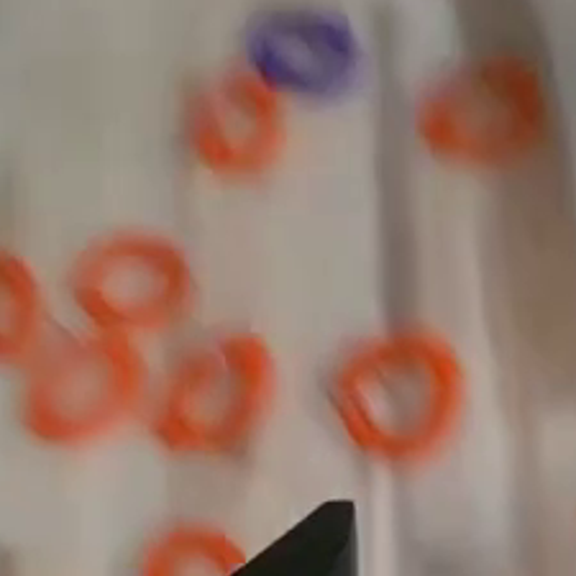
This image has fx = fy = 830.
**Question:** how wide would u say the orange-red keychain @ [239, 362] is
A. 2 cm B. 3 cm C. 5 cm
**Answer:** C

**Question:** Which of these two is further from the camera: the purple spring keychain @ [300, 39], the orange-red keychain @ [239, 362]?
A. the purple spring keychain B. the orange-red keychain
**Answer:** A

